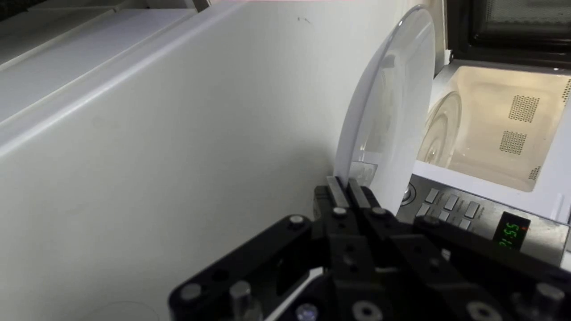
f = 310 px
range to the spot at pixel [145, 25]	29.2 cm
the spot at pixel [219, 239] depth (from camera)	30.1 cm
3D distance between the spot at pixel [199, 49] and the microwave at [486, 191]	36.9 cm
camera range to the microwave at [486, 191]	37.7 cm
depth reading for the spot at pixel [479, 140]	70.0 cm
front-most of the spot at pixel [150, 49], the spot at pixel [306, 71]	The spot at pixel [150, 49]
